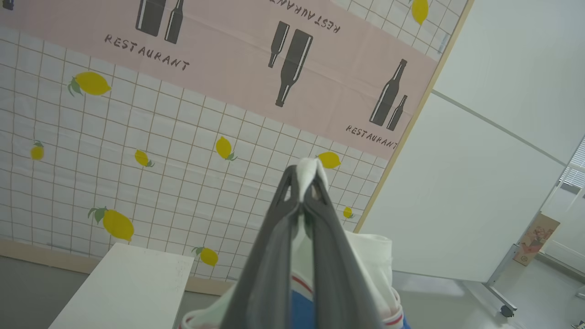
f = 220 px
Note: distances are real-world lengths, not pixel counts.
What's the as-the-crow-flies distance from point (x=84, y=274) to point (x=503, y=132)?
I'd say 1654 millimetres.
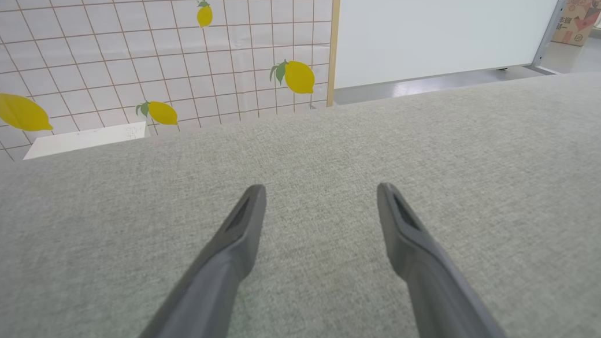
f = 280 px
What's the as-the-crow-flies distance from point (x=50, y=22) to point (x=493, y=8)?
I'd say 1363 millimetres.
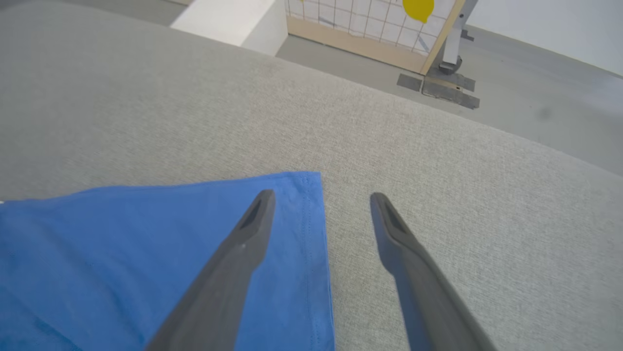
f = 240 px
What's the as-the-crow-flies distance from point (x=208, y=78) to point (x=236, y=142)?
I'd say 100 millimetres.
